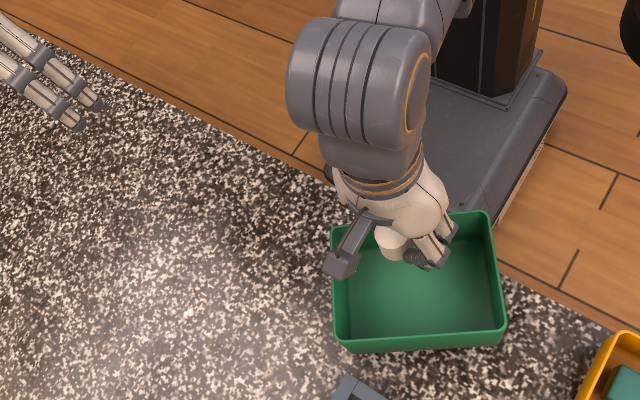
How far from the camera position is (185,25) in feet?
7.06

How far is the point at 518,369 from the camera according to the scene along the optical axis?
21.09 inches

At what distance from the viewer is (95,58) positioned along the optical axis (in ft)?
7.20

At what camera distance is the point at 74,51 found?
2.24 meters

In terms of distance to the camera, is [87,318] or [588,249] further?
[588,249]

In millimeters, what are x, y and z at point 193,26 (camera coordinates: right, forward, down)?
(-504, 2138, -691)

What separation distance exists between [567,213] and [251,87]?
113.1 centimetres

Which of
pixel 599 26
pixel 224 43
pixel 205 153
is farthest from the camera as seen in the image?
pixel 224 43

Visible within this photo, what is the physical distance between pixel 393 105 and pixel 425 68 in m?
0.03

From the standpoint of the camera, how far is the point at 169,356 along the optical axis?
0.62m

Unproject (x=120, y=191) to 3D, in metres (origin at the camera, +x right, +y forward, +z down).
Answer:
(-0.274, 0.738, -0.012)

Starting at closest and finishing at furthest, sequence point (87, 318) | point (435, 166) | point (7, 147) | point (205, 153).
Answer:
point (87, 318) < point (205, 153) < point (7, 147) < point (435, 166)

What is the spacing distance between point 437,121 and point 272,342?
3.168 feet

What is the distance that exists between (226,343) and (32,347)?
10.21 inches

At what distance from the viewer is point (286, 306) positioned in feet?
2.02

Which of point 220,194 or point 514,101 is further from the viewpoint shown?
point 514,101

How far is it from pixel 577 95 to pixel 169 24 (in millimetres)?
1545

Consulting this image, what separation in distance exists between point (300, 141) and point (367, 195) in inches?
57.40

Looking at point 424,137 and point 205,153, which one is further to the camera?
point 424,137

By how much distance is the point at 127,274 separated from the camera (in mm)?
683

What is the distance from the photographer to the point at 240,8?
211.9 centimetres

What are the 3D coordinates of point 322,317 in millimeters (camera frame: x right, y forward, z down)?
(3, 602, 132)

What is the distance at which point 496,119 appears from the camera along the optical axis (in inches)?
54.41
